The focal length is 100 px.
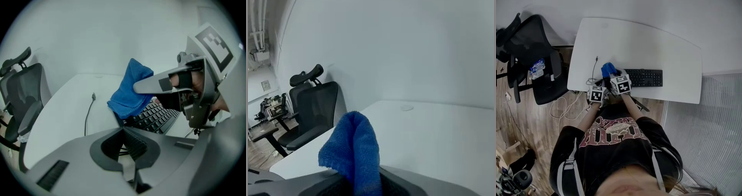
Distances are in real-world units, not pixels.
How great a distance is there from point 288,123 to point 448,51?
406.2 cm

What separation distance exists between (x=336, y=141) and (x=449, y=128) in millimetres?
295

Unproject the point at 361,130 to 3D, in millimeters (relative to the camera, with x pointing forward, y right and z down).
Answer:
(99, -9, 32)

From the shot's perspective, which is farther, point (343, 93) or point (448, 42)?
point (343, 93)

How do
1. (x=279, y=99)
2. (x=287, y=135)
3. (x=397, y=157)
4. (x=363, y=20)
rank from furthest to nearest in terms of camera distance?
1. (x=279, y=99)
2. (x=287, y=135)
3. (x=363, y=20)
4. (x=397, y=157)

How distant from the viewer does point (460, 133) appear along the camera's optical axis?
0.21 metres

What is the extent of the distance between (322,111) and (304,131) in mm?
314

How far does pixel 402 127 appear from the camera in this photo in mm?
302

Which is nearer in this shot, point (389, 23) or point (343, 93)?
point (389, 23)

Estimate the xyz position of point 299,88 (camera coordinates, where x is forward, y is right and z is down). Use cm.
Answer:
(121.1, -94.1, -14.8)

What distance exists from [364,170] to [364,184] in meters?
0.01

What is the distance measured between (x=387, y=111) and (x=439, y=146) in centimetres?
26.9

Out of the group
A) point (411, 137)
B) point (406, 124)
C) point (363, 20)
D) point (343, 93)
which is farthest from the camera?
point (343, 93)

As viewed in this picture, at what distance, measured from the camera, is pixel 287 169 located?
0.19 m

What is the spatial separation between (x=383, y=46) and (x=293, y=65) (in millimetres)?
1694

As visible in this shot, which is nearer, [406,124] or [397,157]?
[397,157]

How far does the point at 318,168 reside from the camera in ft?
0.63

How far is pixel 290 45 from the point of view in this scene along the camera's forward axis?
4.581 ft

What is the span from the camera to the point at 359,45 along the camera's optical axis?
601 mm

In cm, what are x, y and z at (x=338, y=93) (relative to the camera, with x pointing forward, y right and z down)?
(88.7, -28.0, -4.8)

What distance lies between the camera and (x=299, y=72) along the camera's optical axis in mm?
1410

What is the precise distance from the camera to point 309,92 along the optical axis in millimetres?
913

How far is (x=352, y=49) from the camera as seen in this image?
0.65 m
